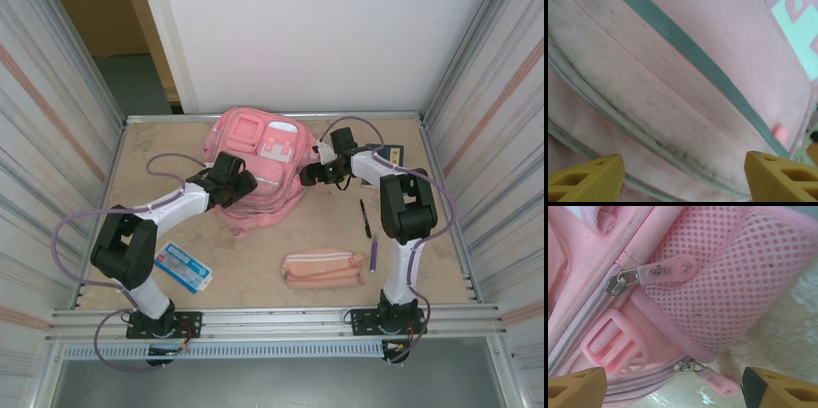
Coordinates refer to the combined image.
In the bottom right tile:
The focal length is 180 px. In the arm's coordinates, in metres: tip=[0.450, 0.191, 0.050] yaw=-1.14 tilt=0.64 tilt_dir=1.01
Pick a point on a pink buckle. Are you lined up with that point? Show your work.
Pink buckle: at (614, 348)
Spot straight below the gripper: (684, 368)
Error right in the picture ~ -0.034 m
Error up in the picture ~ 0.013 m
Picture right, in the arm's axes = (cos(yaw), sin(yaw)) = (cos(-1.14), sin(-1.14)) = (0.418, -0.909)
Picture up, in the arm's axes = (-sin(yaw), cos(yaw)) = (0.909, 0.418)
Move = error right * picture right + error up * picture up = -0.034 * (0.418, -0.909) + 0.013 * (0.909, 0.418) = (-0.002, 0.036) m
New position = tip + move = (0.450, 0.191) + (-0.002, 0.036) = (0.448, 0.227) m
Length of the move = sqrt((-0.002)**2 + 0.036**2) = 0.036 m
Lined up (within 0.02 m)? 0.036 >= 0.02, so no
